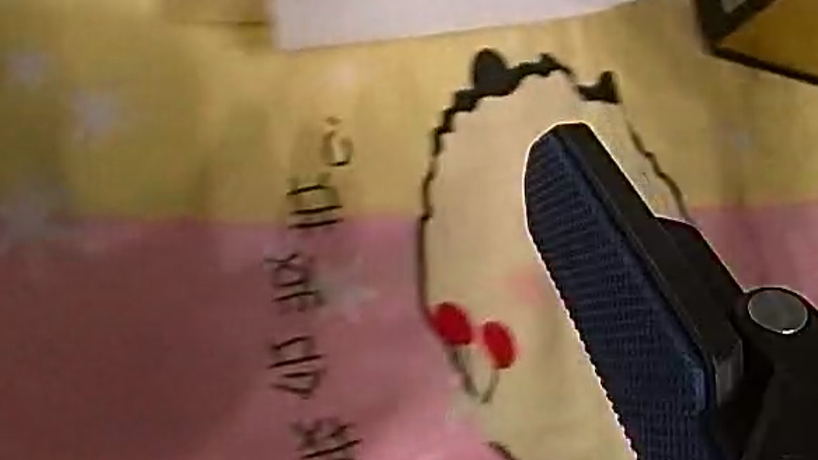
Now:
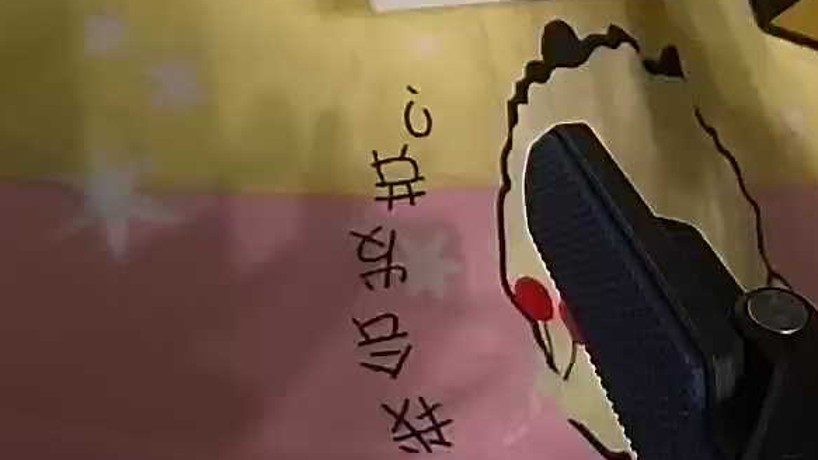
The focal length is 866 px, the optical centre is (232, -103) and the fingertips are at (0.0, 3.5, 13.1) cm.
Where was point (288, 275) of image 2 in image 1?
[203, 299]
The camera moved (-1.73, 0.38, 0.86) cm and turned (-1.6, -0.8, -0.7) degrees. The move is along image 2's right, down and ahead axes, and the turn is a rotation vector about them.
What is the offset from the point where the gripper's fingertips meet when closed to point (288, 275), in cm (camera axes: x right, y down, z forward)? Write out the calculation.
Match in image 1: (203, 299)
Lens distortion: too large to triangulate
Depth ≈ 17.3 cm
Right of the camera ≈ 1.2 cm
Down from the camera ≈ 8.1 cm
Offset = (right, down, depth) − fingertips = (1.2, 8.1, 17.3) − (0.0, 3.5, 13.1) = (1.2, 4.6, 4.2) cm
Between the fingers? no
